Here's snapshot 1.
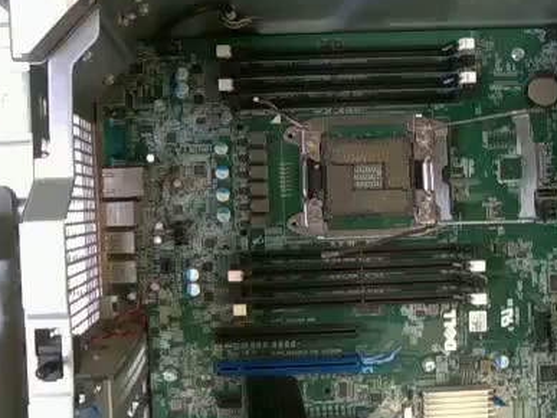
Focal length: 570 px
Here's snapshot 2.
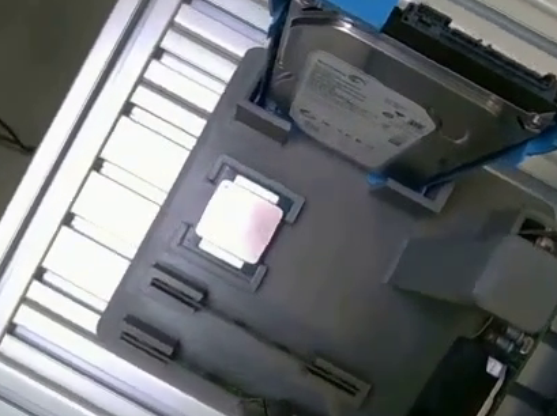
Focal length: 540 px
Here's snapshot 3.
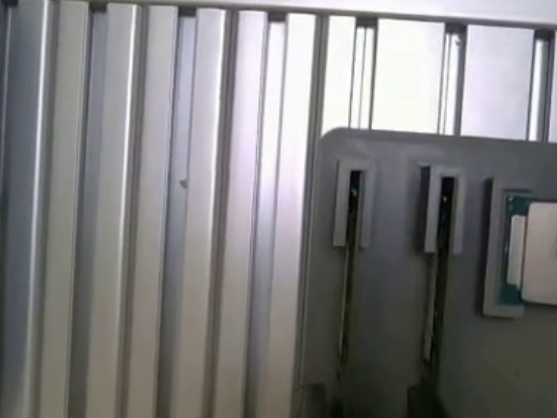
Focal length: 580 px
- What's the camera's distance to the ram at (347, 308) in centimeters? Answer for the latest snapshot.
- I'd say 25 cm.
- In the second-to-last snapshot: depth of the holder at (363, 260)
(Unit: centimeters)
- 33 cm, roughly.
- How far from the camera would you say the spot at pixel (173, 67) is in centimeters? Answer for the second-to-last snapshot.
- About 34 cm.
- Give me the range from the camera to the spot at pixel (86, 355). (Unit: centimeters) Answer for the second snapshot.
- 33 cm.
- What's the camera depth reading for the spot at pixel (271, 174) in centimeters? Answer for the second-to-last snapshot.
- Depth: 33 cm.
